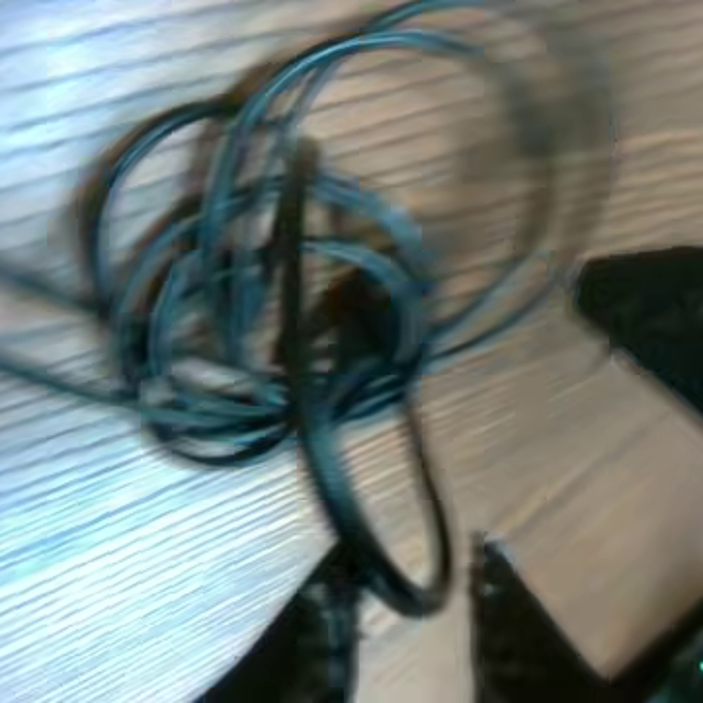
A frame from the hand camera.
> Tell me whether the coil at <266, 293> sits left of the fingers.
yes
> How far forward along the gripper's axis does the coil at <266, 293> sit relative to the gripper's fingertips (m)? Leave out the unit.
0.110
